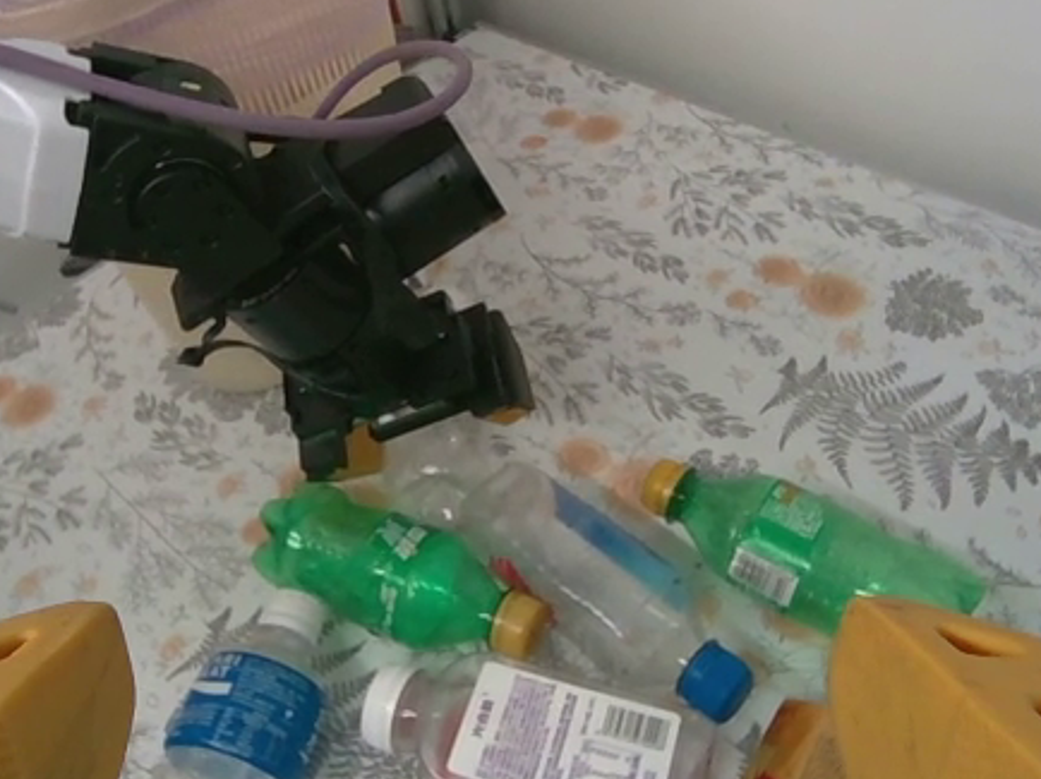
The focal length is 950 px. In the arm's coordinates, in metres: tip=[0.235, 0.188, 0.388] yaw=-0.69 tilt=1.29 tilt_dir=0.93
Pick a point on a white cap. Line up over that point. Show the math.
White cap: pixel (380, 713)
Spot straight below the gripper: below the image
Offset right in the image ≈ -0.103 m
Offset up in the image ≈ 0.146 m
Image right, in the arm's axes = (cos(yaw), sin(yaw)) = (cos(-0.69), sin(-0.69)) = (0.771, -0.637)
Image up, in the arm's axes = (-sin(yaw), cos(yaw)) = (0.637, 0.771)
Move = offset right · image right + offset up · image up = -0.103 · (0.771, -0.637) + 0.146 · (0.637, 0.771) = (0.014, 0.178) m
New position = tip + move = (0.235, 0.188) + (0.014, 0.178) = (0.249, 0.366) m
Length of the move = √(0.014² + 0.178²) = 0.179 m
Lined up to begin with (within 0.02 m)? 0.179 ≥ 0.02, so no
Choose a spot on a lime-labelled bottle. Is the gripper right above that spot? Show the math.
Lime-labelled bottle: pixel (394, 576)
Spot straight below the gripper: below the image
Offset right in the image ≈ -0.095 m
Offset up in the image ≈ 0.206 m
Image right, in the arm's axes = (cos(yaw), sin(yaw)) = (cos(-0.69), sin(-0.69)) = (0.771, -0.637)
Image up, in the arm's axes = (-sin(yaw), cos(yaw)) = (0.637, 0.771)
Move = offset right · image right + offset up · image up = -0.095 · (0.771, -0.637) + 0.206 · (0.637, 0.771) = (0.058, 0.219) m
New position = tip + move = (0.235, 0.188) + (0.058, 0.219) = (0.293, 0.407) m
Length of the move = √(0.058² + 0.219²) = 0.227 m
Lined up (within 0.02 m)? 0.227 ≥ 0.02, so no
